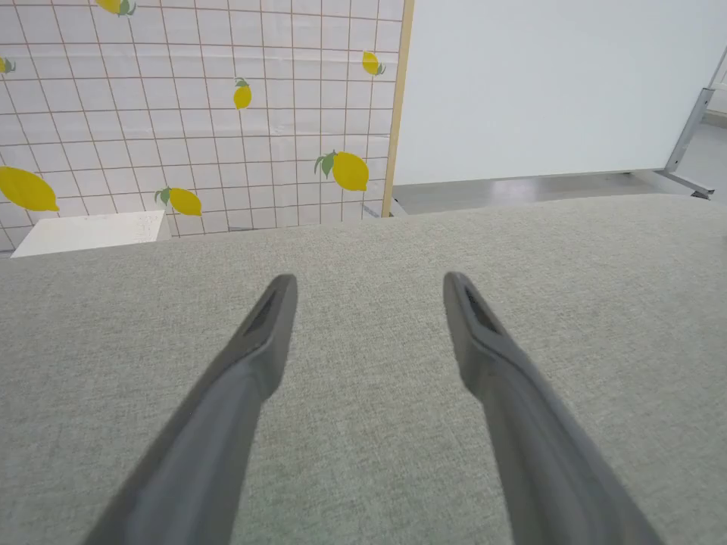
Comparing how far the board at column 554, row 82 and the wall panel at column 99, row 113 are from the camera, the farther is the board.
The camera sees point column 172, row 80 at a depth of 56.6 cm.
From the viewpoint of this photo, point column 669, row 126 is 117.0 cm away.
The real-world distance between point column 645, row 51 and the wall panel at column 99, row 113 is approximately 130.0 cm.
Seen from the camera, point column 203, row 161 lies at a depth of 65.5 cm.
